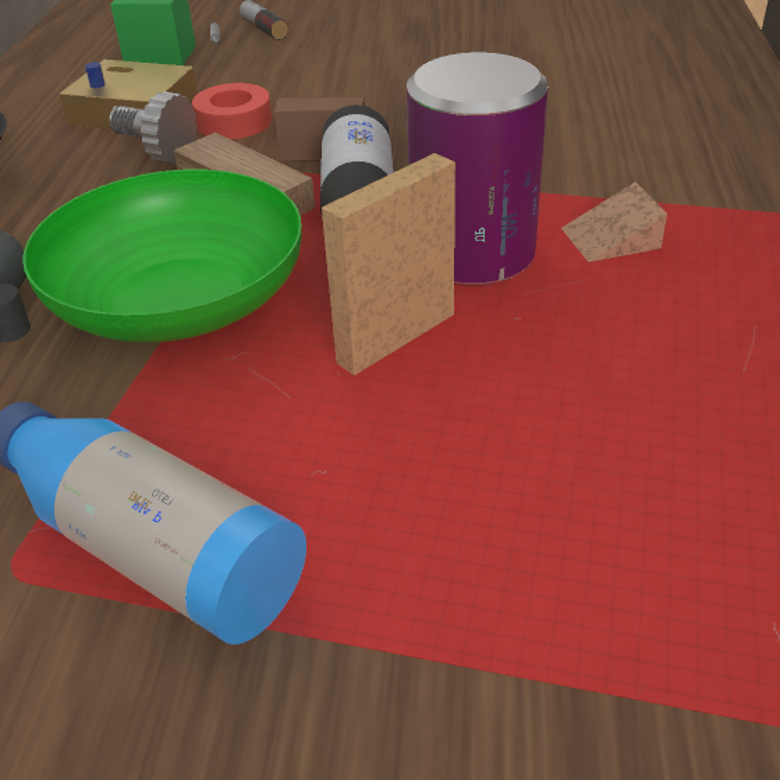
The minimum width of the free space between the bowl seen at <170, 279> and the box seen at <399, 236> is 0.040 m.
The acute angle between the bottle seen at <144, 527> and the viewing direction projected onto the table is 52°.
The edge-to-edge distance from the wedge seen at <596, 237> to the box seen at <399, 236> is 0.095 m.
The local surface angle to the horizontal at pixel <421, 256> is 90°.
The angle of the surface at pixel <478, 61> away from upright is 90°.
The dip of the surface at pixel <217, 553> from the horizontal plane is 26°.
